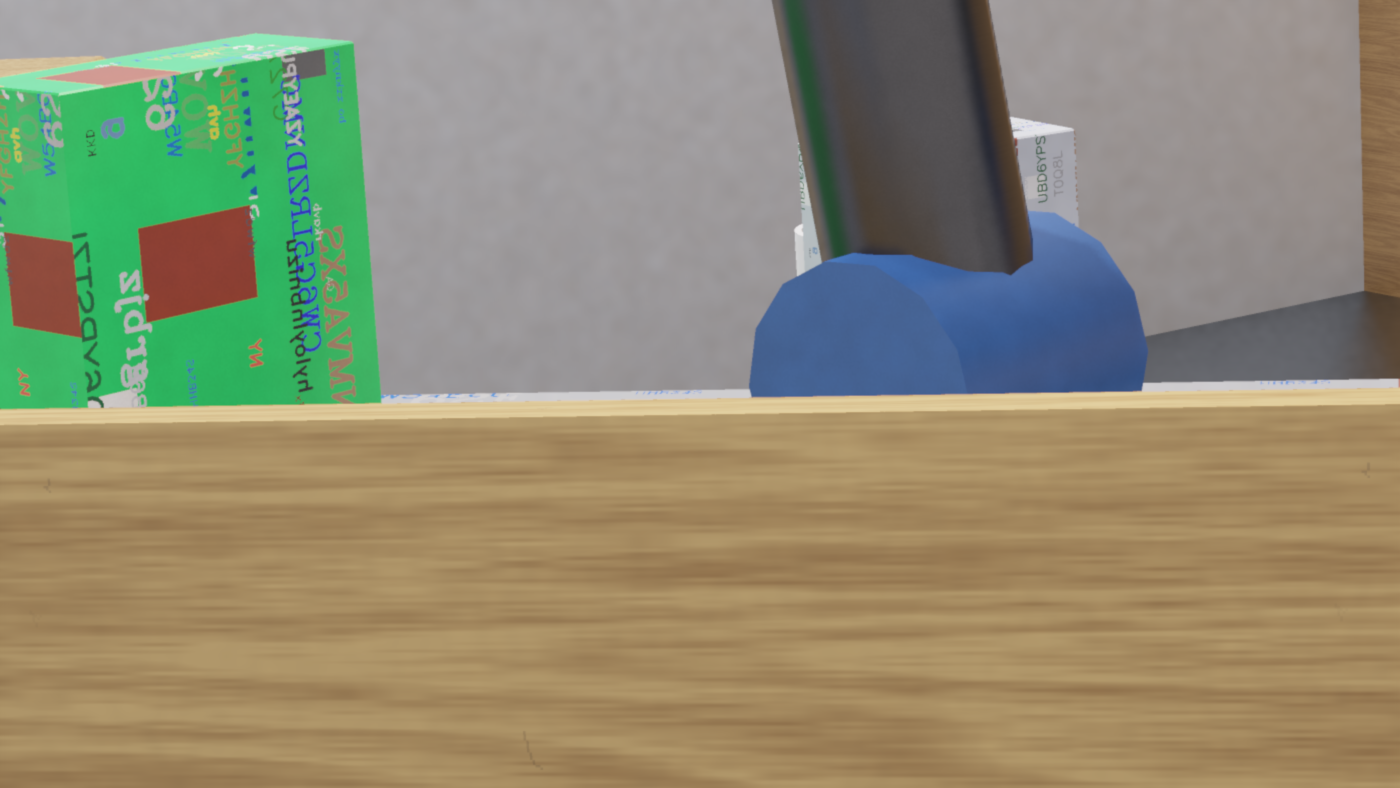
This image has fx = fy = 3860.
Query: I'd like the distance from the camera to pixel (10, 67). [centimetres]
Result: Around 332 centimetres.
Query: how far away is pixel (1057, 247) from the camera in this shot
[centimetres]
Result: Around 147 centimetres.
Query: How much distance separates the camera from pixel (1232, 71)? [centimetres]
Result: Around 566 centimetres.
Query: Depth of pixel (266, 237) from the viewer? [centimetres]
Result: Around 155 centimetres.
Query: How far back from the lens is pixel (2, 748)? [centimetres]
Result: Around 117 centimetres.
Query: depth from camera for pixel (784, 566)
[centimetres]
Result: Around 111 centimetres.
